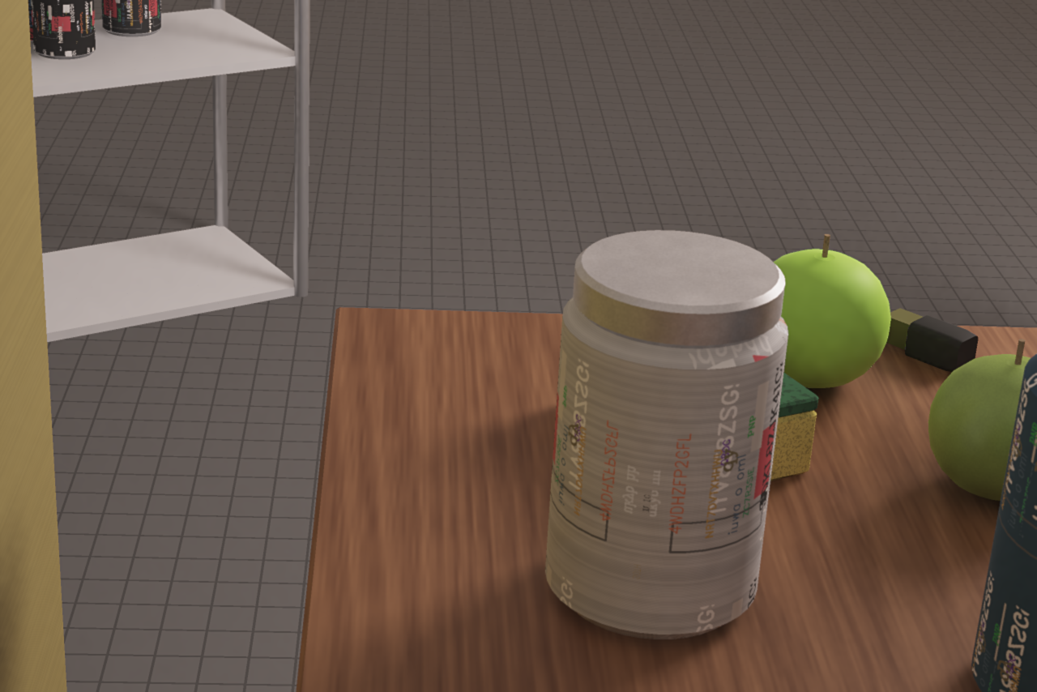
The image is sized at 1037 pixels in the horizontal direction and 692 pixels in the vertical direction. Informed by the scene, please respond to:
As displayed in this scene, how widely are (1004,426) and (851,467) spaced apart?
0.07m

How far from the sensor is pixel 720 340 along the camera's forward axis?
1.966 feet

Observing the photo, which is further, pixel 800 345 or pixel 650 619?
pixel 800 345

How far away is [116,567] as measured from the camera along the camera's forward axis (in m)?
1.85

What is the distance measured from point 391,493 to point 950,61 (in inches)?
125.20

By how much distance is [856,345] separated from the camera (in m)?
0.81

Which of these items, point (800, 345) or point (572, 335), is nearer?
point (572, 335)

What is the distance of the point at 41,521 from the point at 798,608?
0.40 metres

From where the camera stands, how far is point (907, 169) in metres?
3.09

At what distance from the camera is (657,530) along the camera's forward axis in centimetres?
62.3

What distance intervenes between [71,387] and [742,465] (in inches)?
66.60

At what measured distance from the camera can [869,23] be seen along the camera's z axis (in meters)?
3.96

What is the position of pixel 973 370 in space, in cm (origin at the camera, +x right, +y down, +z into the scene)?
(17.8, 1.0, 73.8)

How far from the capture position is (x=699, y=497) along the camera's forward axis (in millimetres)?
619

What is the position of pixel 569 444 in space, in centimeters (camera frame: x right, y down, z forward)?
(1.7, 3.3, 63.2)

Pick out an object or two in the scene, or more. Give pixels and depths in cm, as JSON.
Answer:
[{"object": "plug", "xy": [932, 339], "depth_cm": 85.9}]

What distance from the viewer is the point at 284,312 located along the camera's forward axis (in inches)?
95.86

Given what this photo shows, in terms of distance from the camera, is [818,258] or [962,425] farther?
[818,258]
